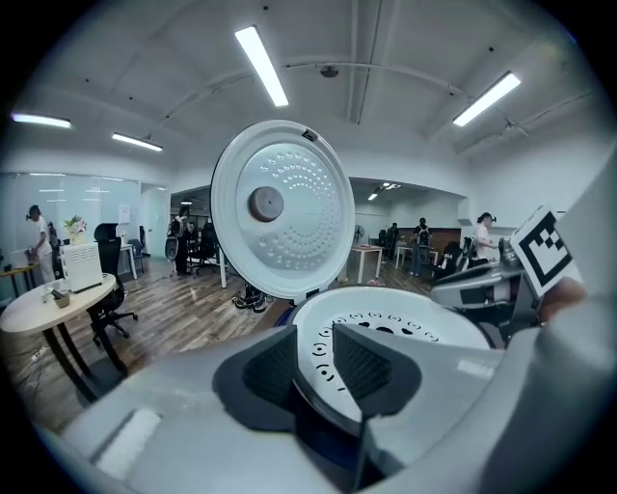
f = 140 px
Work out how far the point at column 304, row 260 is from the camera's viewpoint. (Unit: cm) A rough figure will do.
I'd estimate 22 centimeters.
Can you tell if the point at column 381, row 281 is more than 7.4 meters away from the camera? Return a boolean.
False
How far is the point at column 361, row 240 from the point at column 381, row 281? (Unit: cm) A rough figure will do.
approx 280 centimeters
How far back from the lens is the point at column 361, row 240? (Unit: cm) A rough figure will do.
Close to 558 centimeters.
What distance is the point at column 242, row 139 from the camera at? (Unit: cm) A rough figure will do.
Maybe 12 centimeters.
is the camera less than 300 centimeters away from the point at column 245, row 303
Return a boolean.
True
